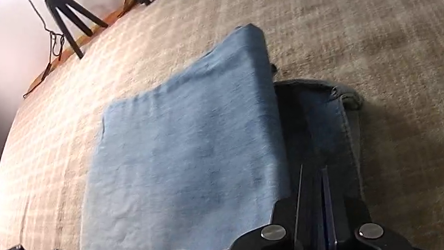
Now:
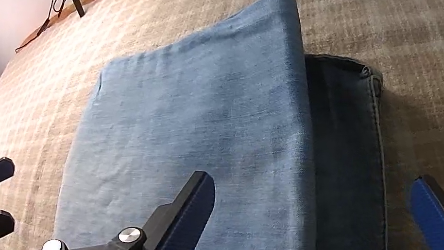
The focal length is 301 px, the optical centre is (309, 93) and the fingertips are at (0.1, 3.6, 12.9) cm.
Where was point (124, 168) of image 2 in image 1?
[133, 205]
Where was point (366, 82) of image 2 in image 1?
[336, 103]
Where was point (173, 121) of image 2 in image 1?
[168, 159]
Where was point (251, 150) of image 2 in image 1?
[236, 181]
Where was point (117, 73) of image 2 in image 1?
[116, 116]
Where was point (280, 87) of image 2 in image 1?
[253, 121]
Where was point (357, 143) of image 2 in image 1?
[335, 163]
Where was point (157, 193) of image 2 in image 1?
[162, 225]
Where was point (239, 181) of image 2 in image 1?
[228, 210]
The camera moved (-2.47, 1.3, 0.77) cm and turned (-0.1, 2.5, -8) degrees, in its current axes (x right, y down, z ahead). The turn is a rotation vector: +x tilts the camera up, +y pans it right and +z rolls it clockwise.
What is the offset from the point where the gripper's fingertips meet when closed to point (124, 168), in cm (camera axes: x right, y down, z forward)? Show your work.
Match in image 1: (133, 205)
Lens distortion: too large to triangulate
Depth ≈ 17.2 cm
Right of the camera ≈ -12.6 cm
Down from the camera ≈ 5.1 cm
Offset = (right, down, depth) - fingertips = (-12.6, 5.1, 17.2) - (0.1, 3.6, 12.9) = (-12.7, 1.5, 4.3) cm
Between the fingers? no
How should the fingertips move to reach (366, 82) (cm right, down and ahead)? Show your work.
Match in image 1: (336, 103)
Lens distortion: small
Corrected for the turn = (336, 103) rotated by (0.1, -2.5, 8) degrees = (321, 105)
Parallax in x = 321 - 366 = -45 px
Pixels from centre = 321 - 309 = 12 px
Depth = (focal length * move right - pixels from centre * move ahead) / parallax = (301 * (-2.47) - 12 * 0.77) / (-45) = (-743.47 - 9.24) / (-45) = -752.71 / (-45) = 16.7 cm
Right of the camera = (x - centre x) * depth / focal length = (366 - 309) * 16.7 / 301 = 3.2 cm
Down from the camera = (y - centre y) * depth / focal length = (82 - 93) * 16.7 / 301 = -0.6 cm
Offset = (right, down, depth) - fingertips = (3.2, -0.6, 16.7) - (0.1, 3.6, 12.9) = (3.1, -4.2, 3.8) cm
Between the fingers? no
